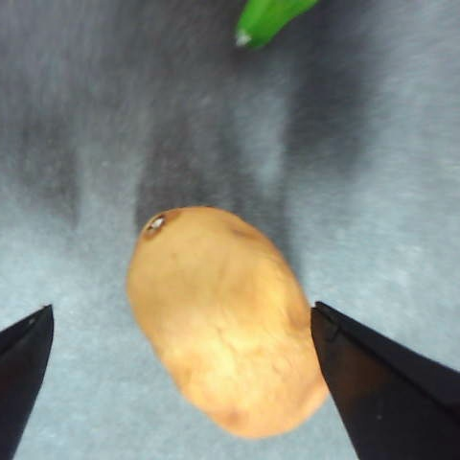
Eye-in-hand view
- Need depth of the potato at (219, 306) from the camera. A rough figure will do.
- 13 cm
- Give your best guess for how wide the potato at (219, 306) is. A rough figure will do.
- 5 cm
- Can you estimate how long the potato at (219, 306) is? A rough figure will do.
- 8 cm
